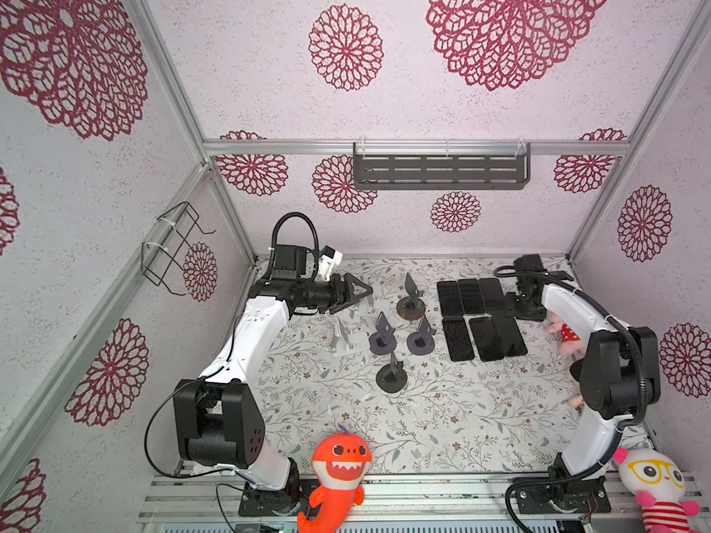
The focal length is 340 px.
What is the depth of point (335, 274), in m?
0.729
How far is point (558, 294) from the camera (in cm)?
65.0
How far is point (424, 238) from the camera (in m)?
1.237
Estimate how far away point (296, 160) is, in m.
0.995
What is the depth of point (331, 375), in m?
0.953
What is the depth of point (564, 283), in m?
0.675
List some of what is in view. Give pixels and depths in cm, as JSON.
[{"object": "grey stand front", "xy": [387, 380], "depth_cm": 92.3}]
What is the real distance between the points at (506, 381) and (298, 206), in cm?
83.8
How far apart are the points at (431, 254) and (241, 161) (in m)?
0.690
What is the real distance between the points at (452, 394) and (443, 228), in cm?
58.2
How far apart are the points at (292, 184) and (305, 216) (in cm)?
37.9
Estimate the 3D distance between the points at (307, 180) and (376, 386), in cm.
65.2
